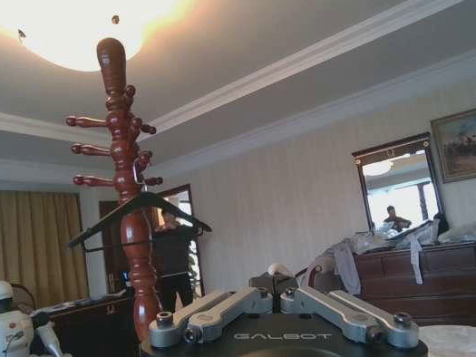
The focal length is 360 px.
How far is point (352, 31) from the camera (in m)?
2.714
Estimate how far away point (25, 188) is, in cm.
470.5
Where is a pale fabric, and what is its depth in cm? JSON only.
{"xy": [20, 232], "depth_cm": 469.4}
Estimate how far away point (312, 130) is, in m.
3.991
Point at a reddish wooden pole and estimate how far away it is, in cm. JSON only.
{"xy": [125, 126], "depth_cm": 105.5}
